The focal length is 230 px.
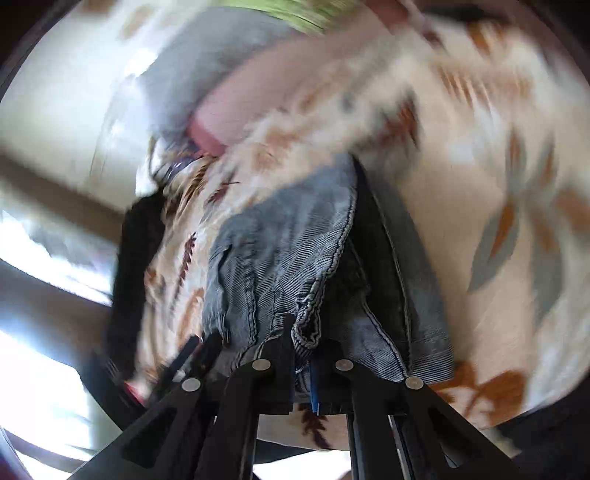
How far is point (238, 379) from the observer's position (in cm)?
6.9

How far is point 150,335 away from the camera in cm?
43.7

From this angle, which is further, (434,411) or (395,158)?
(395,158)

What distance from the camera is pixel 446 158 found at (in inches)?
5.93

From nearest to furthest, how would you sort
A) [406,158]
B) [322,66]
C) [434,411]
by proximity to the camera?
1. [434,411]
2. [406,158]
3. [322,66]

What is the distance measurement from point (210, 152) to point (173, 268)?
424 mm

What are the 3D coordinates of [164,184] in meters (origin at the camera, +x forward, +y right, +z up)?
(0.748, -0.521, 0.294)

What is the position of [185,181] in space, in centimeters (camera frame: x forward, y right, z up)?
(66.8, -37.6, 26.4)

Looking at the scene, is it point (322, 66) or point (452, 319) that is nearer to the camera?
point (452, 319)

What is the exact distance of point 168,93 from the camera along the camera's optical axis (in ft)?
1.527

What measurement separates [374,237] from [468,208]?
0.254 ft

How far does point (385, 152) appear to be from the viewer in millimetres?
201

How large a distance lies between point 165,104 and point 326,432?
830 millimetres

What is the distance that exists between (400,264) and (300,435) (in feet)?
0.546

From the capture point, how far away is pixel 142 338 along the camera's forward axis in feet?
1.681

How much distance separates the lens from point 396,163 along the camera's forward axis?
0.615 ft

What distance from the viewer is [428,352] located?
0.112 m
